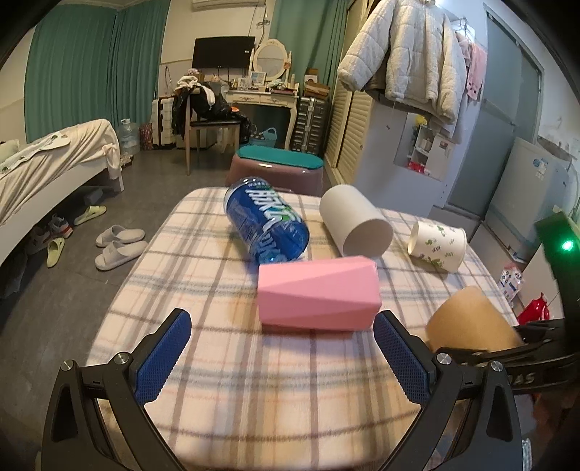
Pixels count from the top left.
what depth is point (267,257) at Around 0.216m.
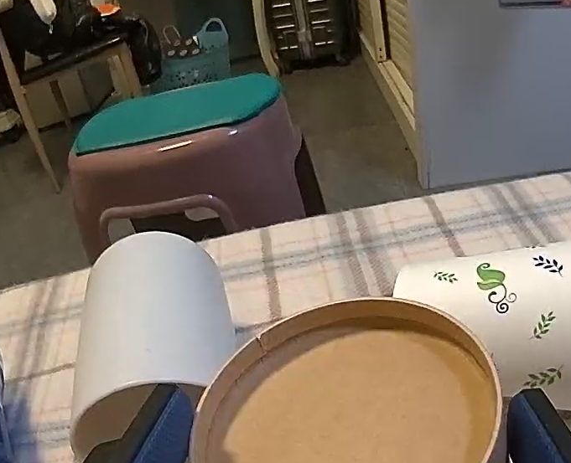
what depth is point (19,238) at Around 1.538m.
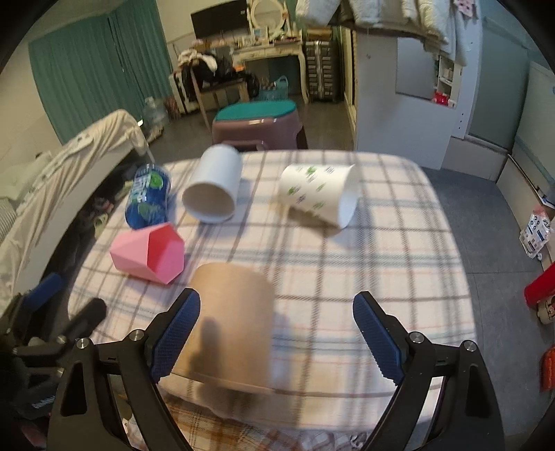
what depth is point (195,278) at Around 0.156m.
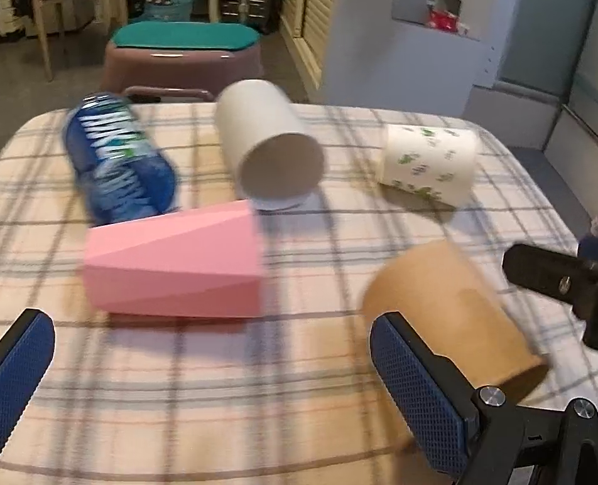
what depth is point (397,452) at Around 0.185m.
